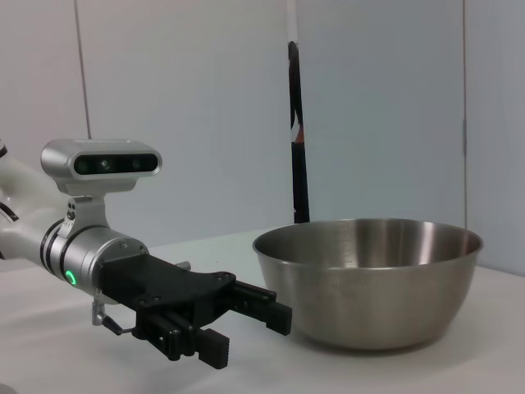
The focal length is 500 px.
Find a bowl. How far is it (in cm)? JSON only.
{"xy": [367, 280], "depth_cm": 40.2}
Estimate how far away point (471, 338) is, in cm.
47.7
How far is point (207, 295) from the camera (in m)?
0.342
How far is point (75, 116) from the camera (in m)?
0.827
